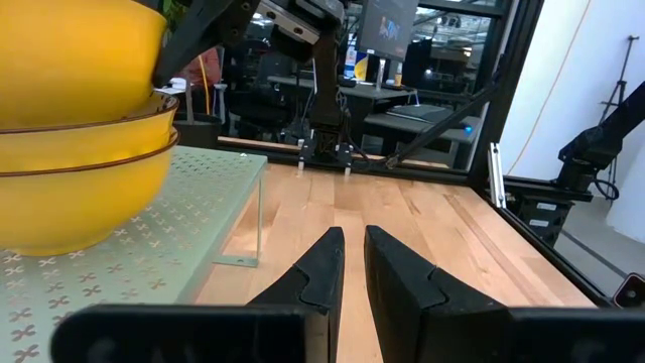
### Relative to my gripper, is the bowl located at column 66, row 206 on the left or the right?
left

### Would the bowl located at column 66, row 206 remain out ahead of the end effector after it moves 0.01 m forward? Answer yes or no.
yes

